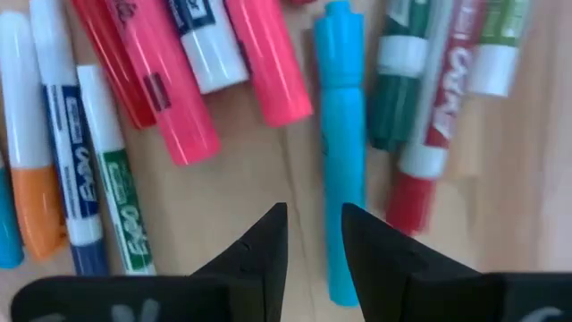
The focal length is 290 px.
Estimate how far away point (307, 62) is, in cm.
11.3
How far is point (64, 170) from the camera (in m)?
0.103
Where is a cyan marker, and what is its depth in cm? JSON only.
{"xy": [344, 153], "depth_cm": 10.7}
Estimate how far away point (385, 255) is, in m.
0.068
